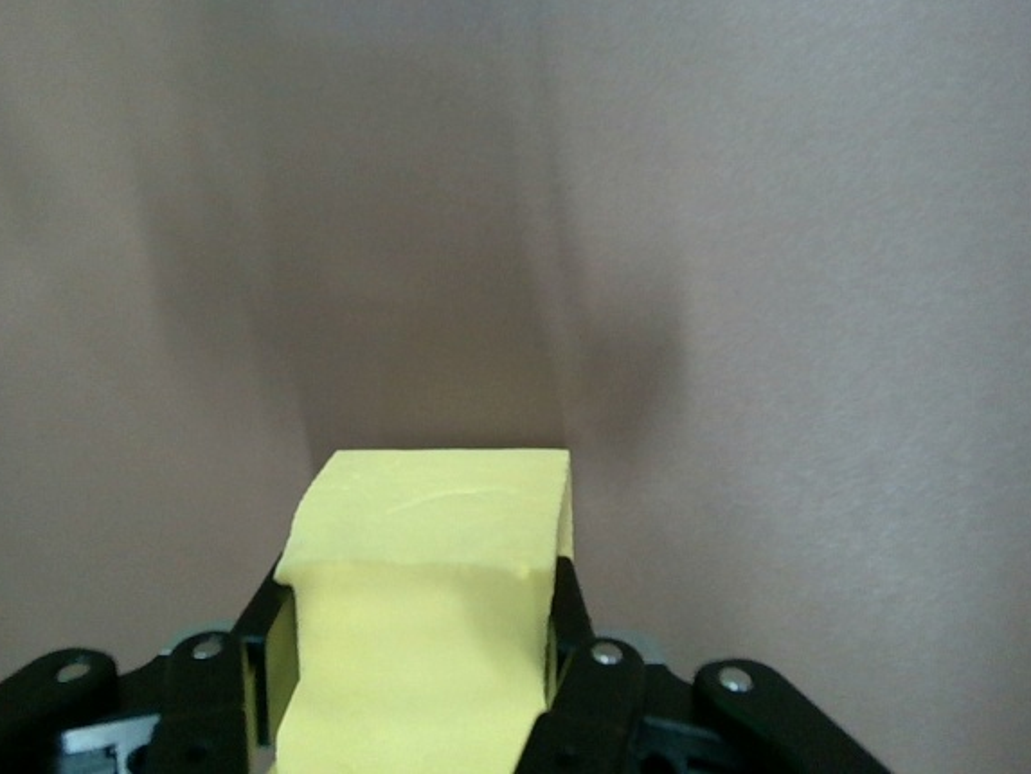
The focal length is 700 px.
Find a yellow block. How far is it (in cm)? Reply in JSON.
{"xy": [418, 566], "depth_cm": 13.2}
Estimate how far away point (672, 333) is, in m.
0.172
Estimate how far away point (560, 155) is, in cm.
17.2
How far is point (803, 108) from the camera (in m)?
0.156
